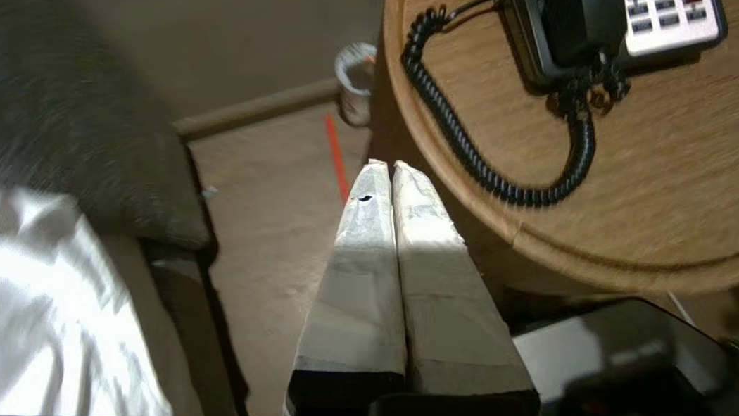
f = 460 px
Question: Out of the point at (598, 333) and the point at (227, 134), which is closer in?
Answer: The point at (598, 333) sits closer.

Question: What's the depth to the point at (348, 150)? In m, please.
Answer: Maybe 0.958 m.

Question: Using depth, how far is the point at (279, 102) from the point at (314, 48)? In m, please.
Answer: That's roughly 0.178 m.

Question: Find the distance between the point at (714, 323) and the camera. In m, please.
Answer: 0.928 m from the camera.

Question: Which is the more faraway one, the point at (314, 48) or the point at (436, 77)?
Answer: The point at (314, 48) is the farther one.

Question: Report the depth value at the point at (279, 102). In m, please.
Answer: Around 0.916 m.

